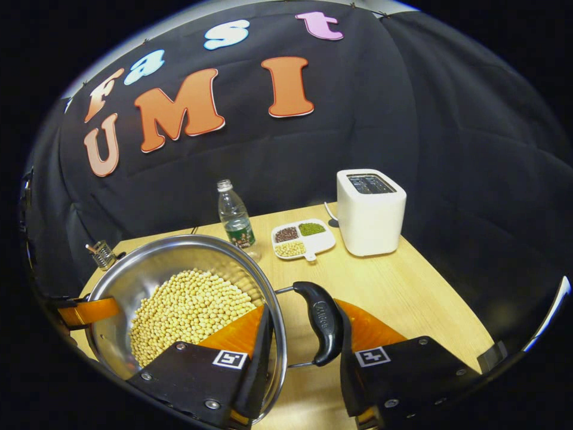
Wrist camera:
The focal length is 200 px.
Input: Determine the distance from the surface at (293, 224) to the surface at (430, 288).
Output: The segment joining the surface at (293, 224) and the surface at (430, 288) has a length of 42.5cm.
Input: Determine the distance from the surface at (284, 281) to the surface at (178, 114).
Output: The segment joining the surface at (284, 281) and the surface at (178, 114) has a length of 73.6cm.
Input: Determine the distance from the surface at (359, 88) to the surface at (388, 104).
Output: The segment joining the surface at (359, 88) and the surface at (388, 104) has a length of 15.0cm.
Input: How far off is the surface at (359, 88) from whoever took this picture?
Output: Looking through the camera, the surface at (359, 88) is about 56.5cm away.
